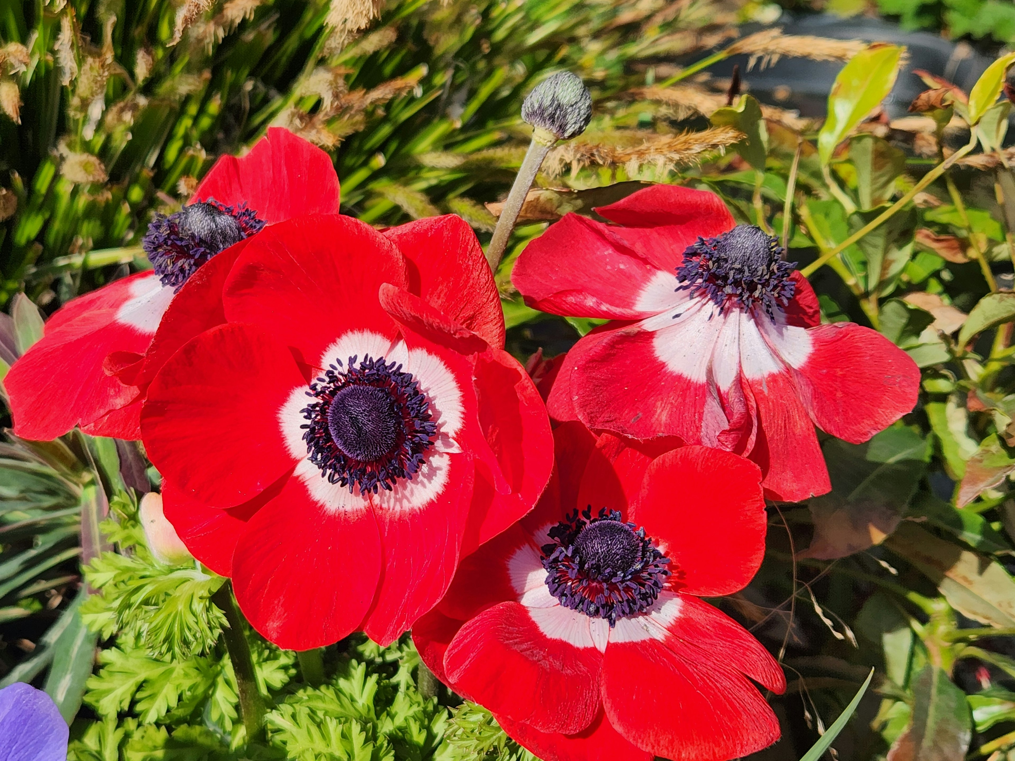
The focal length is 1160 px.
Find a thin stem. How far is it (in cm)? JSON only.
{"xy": [893, 208], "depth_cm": 27.1}
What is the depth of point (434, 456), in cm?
22.6
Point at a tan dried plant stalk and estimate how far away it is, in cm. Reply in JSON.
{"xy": [642, 151], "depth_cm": 29.5}
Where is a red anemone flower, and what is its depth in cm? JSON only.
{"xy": [345, 425], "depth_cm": 21.8}
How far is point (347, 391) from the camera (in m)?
0.222
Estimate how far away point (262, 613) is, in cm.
20.3
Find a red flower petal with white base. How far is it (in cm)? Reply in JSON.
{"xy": [222, 415], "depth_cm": 21.3}
